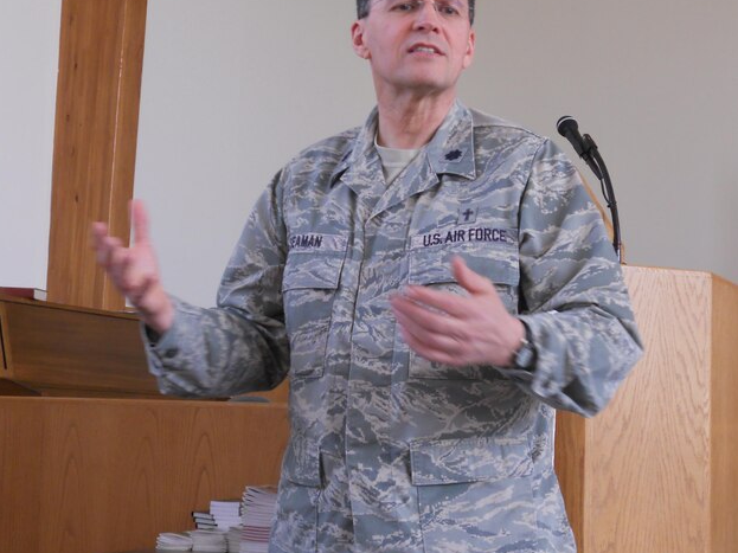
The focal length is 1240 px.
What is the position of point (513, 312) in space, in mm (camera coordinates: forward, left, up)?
(1486, -174, -43)

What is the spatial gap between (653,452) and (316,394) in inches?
50.1

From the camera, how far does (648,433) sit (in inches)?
102

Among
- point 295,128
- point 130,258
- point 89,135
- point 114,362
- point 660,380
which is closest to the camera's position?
point 130,258

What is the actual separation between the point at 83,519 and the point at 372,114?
1.76 meters

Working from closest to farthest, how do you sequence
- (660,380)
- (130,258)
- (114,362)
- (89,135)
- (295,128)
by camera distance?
(130,258)
(660,380)
(114,362)
(89,135)
(295,128)

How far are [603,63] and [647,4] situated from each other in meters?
0.43

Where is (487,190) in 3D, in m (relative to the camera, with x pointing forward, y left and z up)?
(1.52, -0.15, 0.11)

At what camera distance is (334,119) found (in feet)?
22.1

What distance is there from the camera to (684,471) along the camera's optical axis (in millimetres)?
2620

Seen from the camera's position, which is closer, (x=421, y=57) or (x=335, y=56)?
(x=421, y=57)

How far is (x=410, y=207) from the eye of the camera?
1.56 meters

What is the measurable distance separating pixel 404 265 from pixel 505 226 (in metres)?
0.13

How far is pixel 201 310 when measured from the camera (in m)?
1.59

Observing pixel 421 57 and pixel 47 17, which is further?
pixel 47 17

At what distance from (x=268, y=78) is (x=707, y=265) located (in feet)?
9.17

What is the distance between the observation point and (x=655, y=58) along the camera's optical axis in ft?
23.8

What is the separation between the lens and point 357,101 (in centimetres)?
700

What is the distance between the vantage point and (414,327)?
4.22 ft

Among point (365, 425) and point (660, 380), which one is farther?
point (660, 380)

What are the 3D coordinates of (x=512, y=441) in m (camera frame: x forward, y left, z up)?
(1.46, -0.17, -0.19)

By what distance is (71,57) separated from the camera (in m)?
4.85

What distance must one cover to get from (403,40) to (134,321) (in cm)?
278
